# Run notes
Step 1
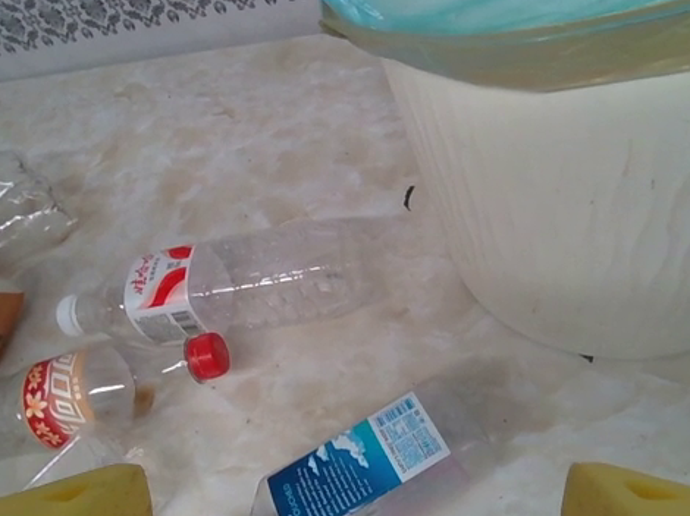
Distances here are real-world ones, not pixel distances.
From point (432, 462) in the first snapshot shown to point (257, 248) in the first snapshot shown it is 21.6 centimeters.
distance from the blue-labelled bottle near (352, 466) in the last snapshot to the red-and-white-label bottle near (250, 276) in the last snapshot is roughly 16.4 centimeters
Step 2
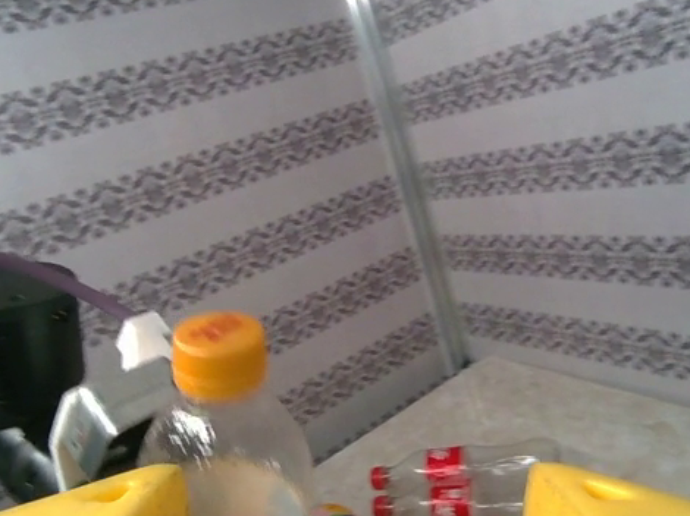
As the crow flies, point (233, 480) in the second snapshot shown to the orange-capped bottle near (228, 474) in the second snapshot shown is 0.3 centimeters.
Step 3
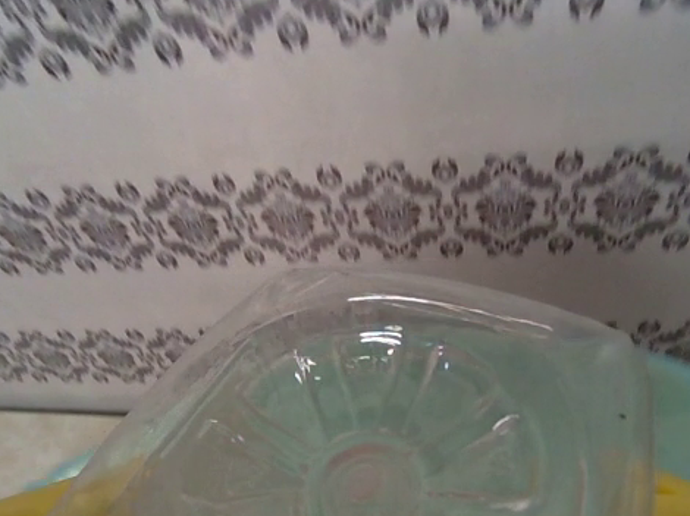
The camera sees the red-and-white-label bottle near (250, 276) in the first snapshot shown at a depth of 40.2 centimeters.
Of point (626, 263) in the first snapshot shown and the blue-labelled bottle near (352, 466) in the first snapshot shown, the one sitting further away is the blue-labelled bottle near (352, 466) in the first snapshot shown.
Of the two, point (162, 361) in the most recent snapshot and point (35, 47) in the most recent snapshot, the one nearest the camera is point (35, 47) in the most recent snapshot.
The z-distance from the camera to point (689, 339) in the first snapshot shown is 30.8 centimeters.
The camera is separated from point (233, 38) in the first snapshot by 66.3 centimeters.
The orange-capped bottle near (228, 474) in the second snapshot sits 19.4 centimeters from the camera.
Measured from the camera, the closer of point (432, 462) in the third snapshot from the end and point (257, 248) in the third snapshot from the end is point (432, 462) in the third snapshot from the end.
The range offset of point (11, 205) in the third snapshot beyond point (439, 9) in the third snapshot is 11.5 centimeters.
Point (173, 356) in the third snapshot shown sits 44.7 centimeters from the camera.
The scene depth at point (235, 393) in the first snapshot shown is 39.7 centimeters.
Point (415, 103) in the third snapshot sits 26.7 centimeters from the camera.
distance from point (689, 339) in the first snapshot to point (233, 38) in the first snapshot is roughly 55.8 centimeters
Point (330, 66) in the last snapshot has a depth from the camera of 26.0 centimeters.
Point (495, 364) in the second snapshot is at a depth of 101.3 centimeters.
